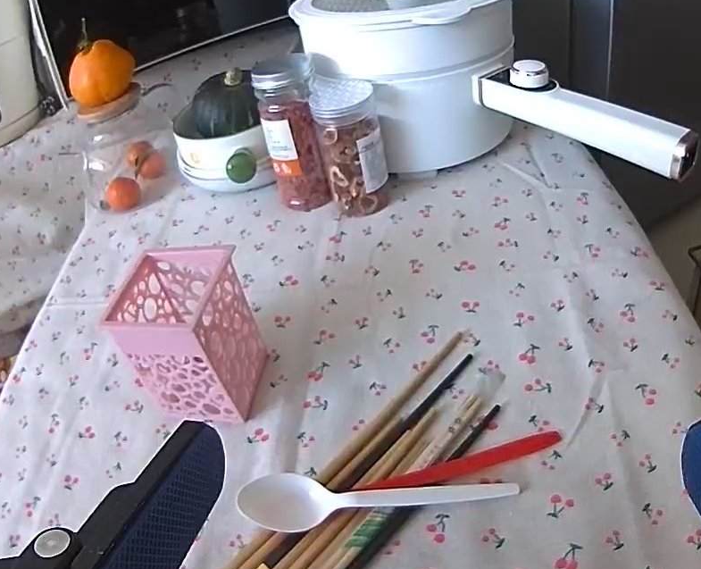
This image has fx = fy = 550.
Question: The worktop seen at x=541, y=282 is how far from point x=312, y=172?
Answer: 244 mm.

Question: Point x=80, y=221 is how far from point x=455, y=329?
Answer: 623 mm.

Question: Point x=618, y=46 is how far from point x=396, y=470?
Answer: 572 mm.

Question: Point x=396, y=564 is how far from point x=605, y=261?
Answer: 291 mm.

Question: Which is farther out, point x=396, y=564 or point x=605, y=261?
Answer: Point x=605, y=261.

